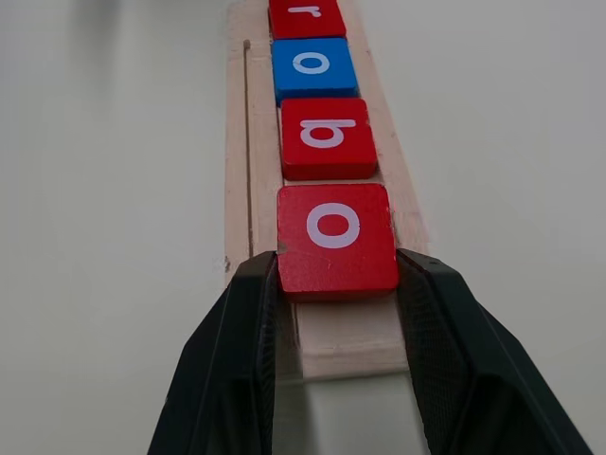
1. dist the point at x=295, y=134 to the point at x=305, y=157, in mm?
11 mm
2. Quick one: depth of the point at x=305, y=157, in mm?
123 mm
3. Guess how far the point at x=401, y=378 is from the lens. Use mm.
102 mm
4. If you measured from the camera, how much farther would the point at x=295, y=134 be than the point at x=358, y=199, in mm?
27 mm
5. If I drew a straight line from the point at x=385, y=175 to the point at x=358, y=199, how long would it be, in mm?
32 mm
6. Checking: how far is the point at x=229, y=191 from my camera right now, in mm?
125 mm
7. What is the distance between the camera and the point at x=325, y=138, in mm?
127 mm
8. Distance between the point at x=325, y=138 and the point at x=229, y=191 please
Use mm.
37 mm
